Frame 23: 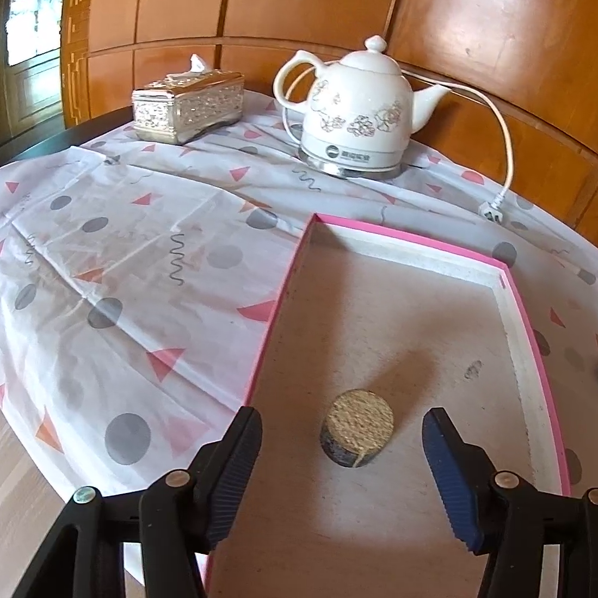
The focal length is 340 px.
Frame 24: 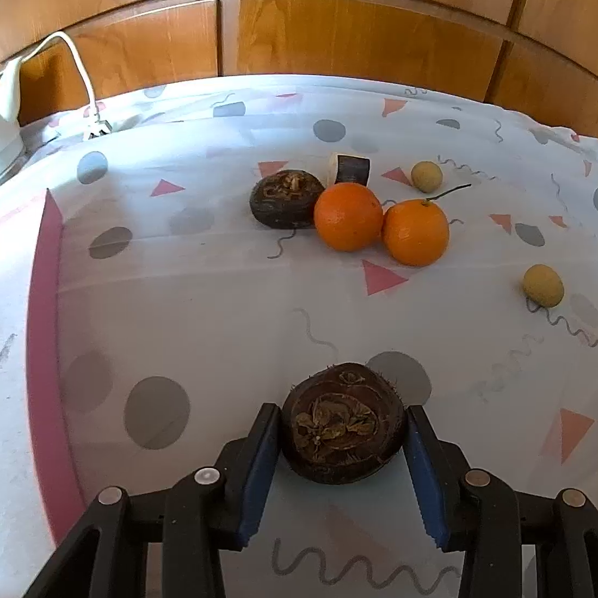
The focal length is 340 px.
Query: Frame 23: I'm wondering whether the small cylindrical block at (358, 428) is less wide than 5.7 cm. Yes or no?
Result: Yes.
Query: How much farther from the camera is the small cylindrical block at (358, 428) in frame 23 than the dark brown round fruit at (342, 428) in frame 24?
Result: 5.6 cm.
